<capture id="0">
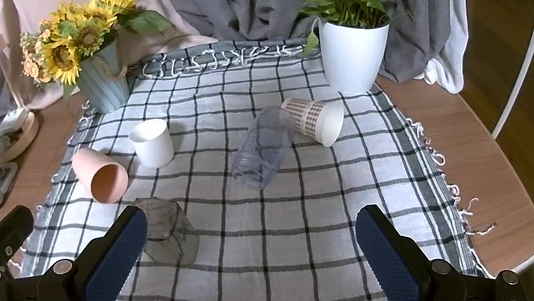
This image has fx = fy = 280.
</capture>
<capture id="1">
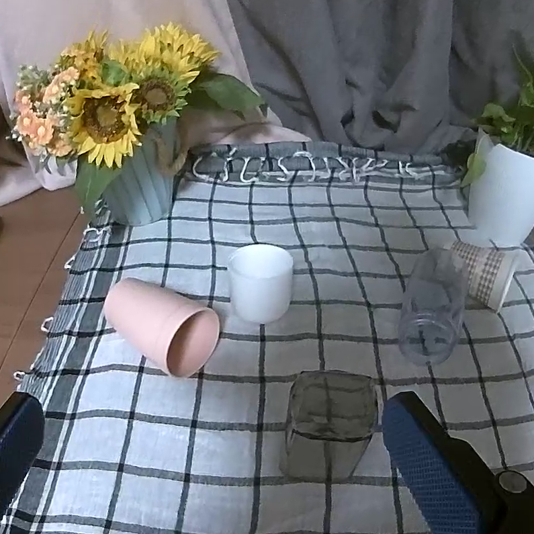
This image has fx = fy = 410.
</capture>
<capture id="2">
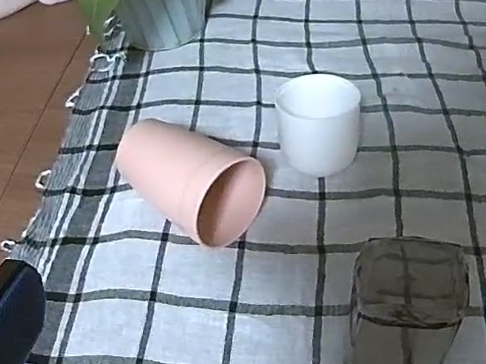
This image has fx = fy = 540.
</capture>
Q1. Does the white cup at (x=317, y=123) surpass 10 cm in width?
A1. no

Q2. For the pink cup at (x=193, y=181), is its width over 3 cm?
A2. yes

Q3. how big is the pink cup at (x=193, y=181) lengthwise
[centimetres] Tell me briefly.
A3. Around 12.0 cm, longest side.

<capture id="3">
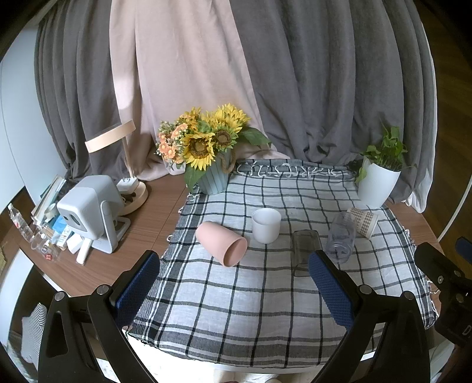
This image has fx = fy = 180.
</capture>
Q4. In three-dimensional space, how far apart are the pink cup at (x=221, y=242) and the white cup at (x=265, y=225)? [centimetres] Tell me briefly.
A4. Estimated: 10.0 cm.

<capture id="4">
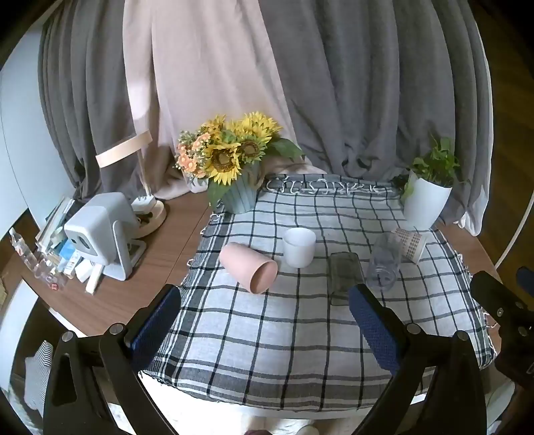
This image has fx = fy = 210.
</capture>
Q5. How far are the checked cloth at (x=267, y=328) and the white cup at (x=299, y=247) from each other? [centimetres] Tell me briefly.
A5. Straight line: 15.9 cm.

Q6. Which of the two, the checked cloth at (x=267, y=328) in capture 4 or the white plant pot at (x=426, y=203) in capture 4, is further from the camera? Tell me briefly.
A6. The white plant pot is deeper.

